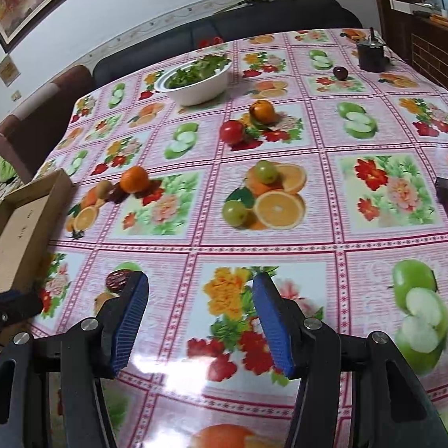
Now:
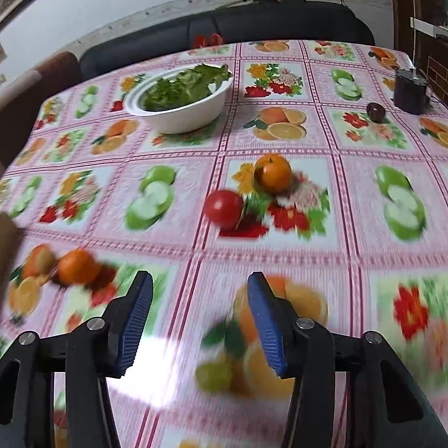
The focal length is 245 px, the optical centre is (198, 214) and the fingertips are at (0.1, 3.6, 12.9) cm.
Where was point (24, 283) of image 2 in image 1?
[82, 211]
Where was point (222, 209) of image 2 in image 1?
[231, 131]
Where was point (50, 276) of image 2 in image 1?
[108, 197]
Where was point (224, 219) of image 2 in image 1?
[234, 138]
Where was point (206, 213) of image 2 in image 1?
[222, 137]
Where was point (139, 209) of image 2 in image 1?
[175, 147]
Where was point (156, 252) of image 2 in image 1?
[190, 165]
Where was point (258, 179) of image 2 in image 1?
[252, 114]
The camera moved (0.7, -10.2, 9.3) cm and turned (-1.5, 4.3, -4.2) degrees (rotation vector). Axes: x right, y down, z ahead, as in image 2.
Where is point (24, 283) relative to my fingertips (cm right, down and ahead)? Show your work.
Match in image 1: (82, 211)
Lens distortion: too large to triangulate
Estimated depth ≈ 21.4 cm
Right of the camera ≈ -19.5 cm
Down from the camera ≈ 7.7 cm
From the fingertips = (right, down, depth) − fingertips = (-19.5, 7.7, 21.4) − (0.1, 3.6, 12.9) = (-19.6, 4.1, 8.5) cm
Between the fingers? no
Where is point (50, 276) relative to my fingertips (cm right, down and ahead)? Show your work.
Match in image 1: (108, 197)
Lens distortion: too large to triangulate
Estimated depth ≈ 19.8 cm
Right of the camera ≈ -14.3 cm
Down from the camera ≈ 6.0 cm
From the fingertips = (right, down, depth) − fingertips = (-14.3, 6.0, 19.8) − (0.1, 3.6, 12.9) = (-14.4, 2.4, 6.9) cm
Between the fingers? no
